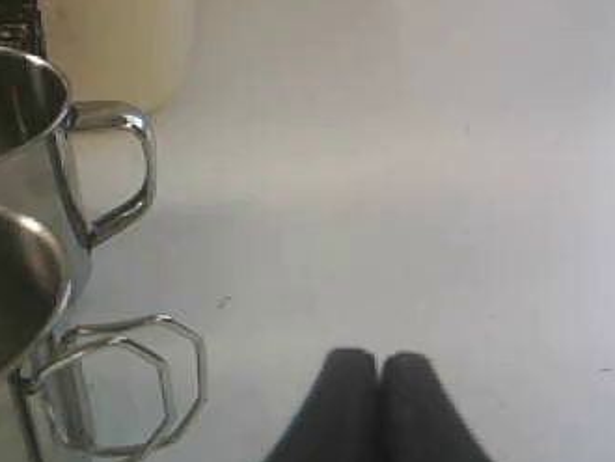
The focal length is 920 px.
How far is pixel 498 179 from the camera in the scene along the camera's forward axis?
1.307 feet

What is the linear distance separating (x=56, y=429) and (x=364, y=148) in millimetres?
207

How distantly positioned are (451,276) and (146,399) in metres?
0.12

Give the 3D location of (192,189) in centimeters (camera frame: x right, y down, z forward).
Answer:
(-4.9, -1.8, 39.9)

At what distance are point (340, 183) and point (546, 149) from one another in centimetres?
9.8

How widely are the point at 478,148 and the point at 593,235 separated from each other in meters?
0.07

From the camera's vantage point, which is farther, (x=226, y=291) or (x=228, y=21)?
(x=228, y=21)

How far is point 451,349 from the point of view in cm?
32.5

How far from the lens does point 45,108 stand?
0.34 meters

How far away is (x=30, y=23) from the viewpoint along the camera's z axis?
394 mm

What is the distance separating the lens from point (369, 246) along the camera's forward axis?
0.37m

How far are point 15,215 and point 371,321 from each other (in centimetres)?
13.1

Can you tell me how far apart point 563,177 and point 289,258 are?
12.8 centimetres

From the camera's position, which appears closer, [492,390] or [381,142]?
[492,390]

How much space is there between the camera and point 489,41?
1.630 ft

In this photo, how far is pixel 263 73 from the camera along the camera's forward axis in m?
0.48

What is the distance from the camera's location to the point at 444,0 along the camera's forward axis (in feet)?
1.76

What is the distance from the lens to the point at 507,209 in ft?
1.25

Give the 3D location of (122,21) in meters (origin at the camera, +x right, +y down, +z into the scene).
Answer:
(-0.084, -0.095, 0.418)

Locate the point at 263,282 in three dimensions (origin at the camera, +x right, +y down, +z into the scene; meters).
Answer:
(-0.017, 0.019, 0.355)

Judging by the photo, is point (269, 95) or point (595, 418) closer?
point (595, 418)
